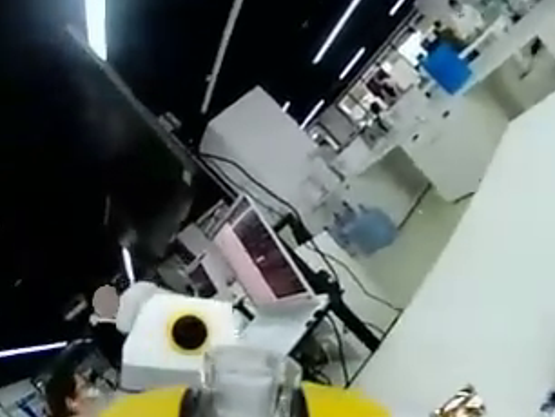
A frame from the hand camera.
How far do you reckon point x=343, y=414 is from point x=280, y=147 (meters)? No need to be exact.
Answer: Around 4.7 m.
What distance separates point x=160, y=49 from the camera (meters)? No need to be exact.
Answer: The depth is 2.9 m.
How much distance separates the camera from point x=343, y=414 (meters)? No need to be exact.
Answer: 0.1 m or so.
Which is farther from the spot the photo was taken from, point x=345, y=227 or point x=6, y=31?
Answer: The farther one is point x=345, y=227.
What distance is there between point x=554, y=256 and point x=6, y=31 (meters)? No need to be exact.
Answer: They're about 2.4 m apart.
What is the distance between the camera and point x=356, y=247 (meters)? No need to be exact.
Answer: The camera is 3.7 m from point x=356, y=247.
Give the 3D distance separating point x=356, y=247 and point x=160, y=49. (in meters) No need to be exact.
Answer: About 2.6 m apart.
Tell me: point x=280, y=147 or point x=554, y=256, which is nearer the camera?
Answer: Point x=554, y=256 is the nearer one.
